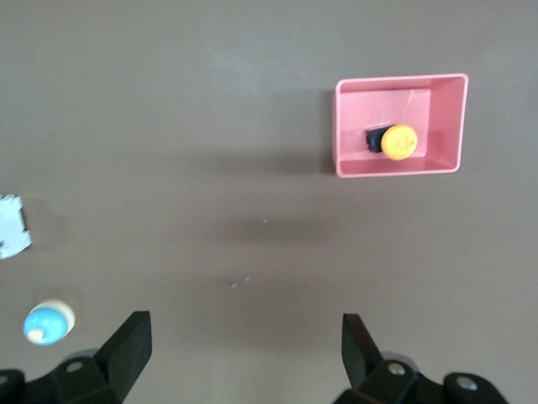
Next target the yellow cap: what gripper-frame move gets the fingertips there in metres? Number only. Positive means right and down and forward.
(+0.16, -0.11, +0.21)
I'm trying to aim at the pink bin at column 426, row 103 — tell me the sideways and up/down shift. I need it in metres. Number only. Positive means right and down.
(+0.22, -0.16)
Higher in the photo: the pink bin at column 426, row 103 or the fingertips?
the pink bin at column 426, row 103
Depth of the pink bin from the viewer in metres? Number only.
0.43
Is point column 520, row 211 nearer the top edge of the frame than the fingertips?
yes
